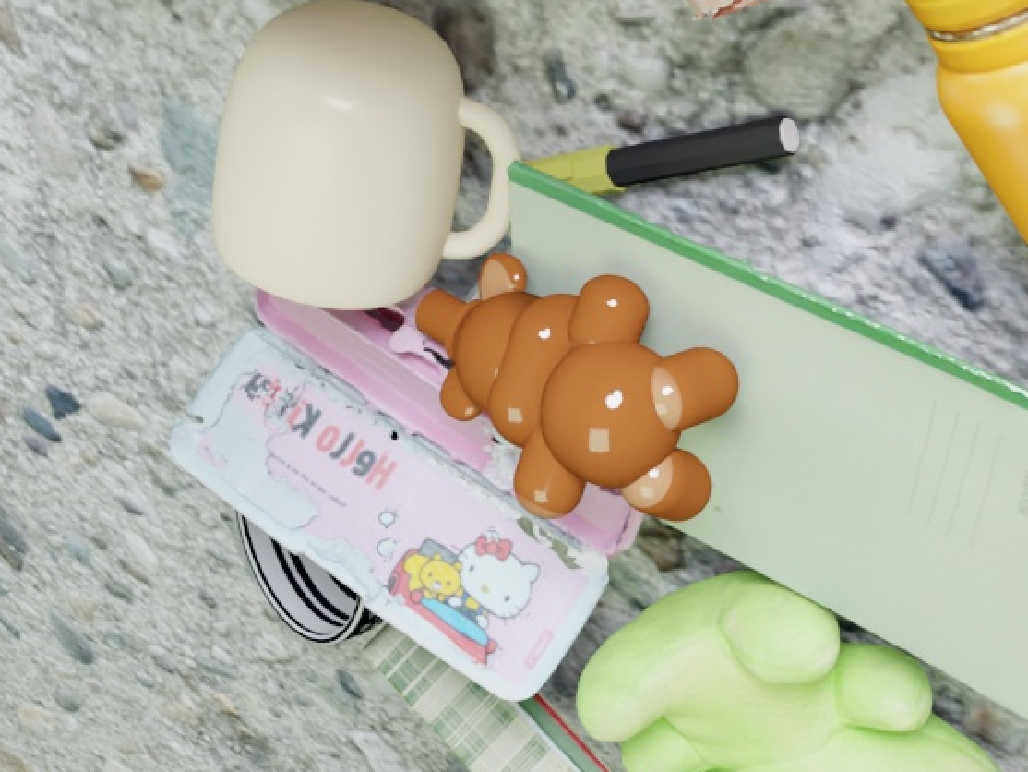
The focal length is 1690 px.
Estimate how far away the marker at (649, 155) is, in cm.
64.4
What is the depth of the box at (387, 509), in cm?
73.0
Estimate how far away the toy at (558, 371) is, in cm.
63.9
